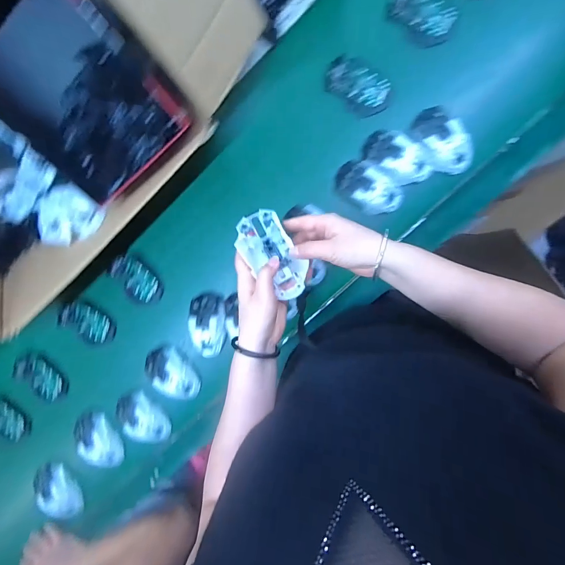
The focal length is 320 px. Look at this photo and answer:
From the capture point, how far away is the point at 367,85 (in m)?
0.551

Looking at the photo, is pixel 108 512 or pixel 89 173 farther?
pixel 108 512

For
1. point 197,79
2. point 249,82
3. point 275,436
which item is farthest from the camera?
point 249,82

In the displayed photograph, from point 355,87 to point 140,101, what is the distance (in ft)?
1.145

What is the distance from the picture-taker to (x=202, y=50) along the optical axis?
0.426 meters

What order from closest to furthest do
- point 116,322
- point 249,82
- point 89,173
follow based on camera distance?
point 89,173, point 249,82, point 116,322

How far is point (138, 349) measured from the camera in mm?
645

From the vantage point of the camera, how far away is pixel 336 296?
22.95 inches

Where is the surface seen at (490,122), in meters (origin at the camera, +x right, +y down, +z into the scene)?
(0.359, -0.275, 0.556)

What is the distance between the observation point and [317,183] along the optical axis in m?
0.587

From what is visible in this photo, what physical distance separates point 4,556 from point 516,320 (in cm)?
158.4

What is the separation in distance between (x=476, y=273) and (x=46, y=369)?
2.574ft

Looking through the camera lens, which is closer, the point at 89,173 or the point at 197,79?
the point at 197,79

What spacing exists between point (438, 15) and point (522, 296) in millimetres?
501

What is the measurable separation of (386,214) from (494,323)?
300 mm

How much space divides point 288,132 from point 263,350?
39.9 cm

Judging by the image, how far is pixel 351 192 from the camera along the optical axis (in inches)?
22.01

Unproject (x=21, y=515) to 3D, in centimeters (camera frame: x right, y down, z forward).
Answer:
(-84.6, 75.5, 104.7)

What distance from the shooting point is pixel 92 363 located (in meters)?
0.822

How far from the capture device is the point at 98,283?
0.633 metres

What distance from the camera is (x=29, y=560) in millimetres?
643

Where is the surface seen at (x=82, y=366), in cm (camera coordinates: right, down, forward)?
(-49.8, 20.9, 80.5)
